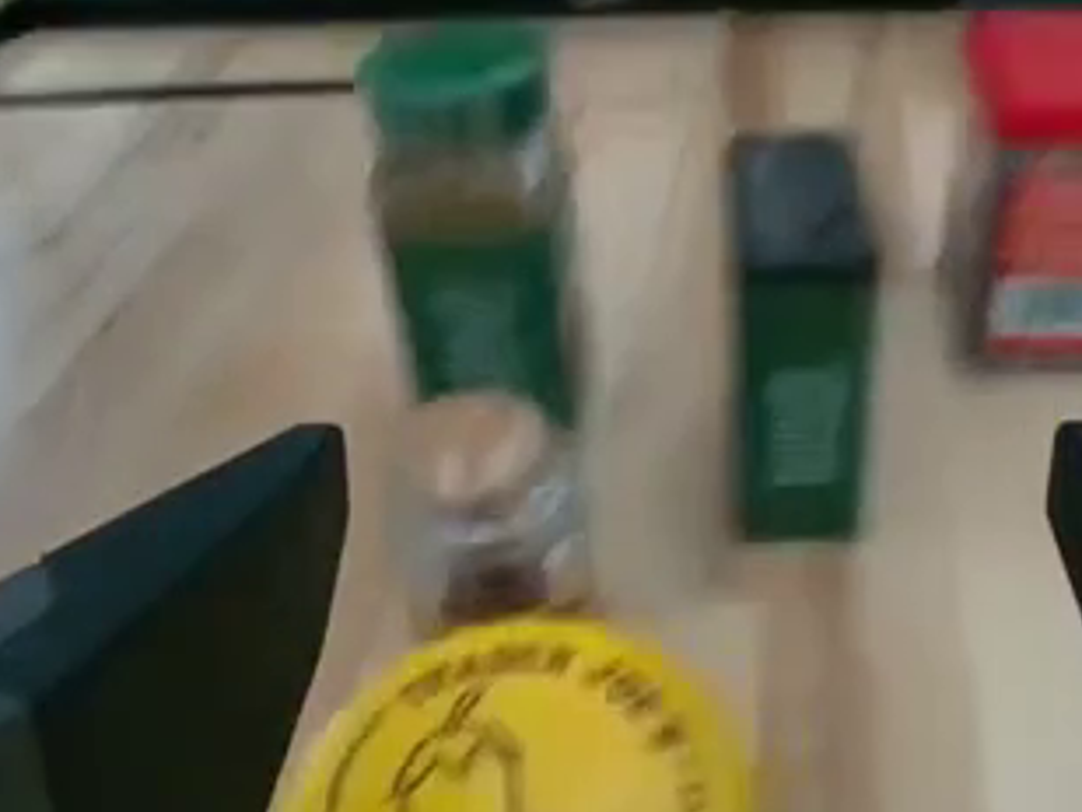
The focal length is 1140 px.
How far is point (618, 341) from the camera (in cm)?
34.3
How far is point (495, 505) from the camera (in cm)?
21.5
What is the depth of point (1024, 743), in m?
0.226
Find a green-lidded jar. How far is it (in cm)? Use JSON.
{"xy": [453, 82], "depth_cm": 24.5}
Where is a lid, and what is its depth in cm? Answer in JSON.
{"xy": [523, 778], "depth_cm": 10.7}
